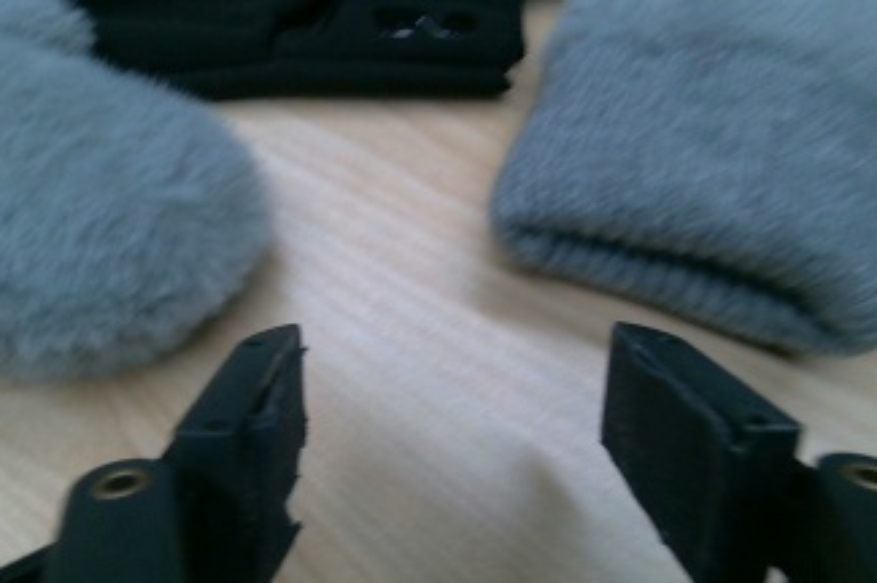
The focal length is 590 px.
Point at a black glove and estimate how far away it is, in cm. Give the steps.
Pixel: (319, 41)
Edges: (98, 49), (522, 49)
Size in pixels = 522 - 98 = 424 px
Real size ≈ 11.9 cm
Distance = focal length · real size / size in pixels = 590 · 11.9 / 424 = 16.6 cm
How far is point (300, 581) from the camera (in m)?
0.11
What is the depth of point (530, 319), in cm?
13.8
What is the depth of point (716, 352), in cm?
13.5
